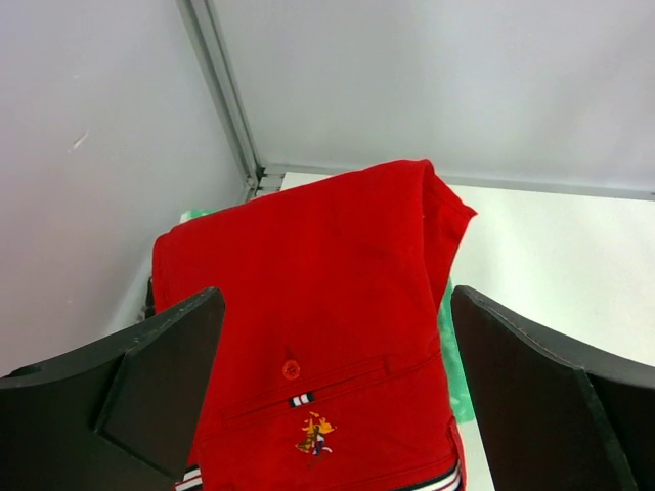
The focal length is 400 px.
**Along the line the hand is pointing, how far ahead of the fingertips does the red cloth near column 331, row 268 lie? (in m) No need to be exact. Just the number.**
0.10

